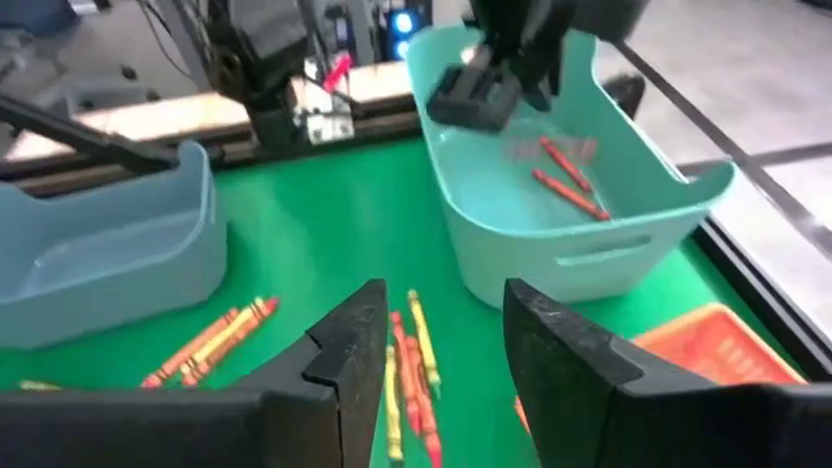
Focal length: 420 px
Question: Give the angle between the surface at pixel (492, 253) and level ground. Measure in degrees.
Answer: 79

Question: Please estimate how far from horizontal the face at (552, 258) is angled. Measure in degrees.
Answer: 82

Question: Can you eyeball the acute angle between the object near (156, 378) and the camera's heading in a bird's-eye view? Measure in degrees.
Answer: 45

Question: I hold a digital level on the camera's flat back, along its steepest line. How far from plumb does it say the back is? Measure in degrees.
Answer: 50

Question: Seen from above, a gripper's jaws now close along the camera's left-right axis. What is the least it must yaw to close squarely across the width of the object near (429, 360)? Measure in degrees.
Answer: 7

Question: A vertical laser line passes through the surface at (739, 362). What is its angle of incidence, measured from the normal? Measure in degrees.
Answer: 78

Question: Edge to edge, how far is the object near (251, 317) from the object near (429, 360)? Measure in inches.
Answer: 4

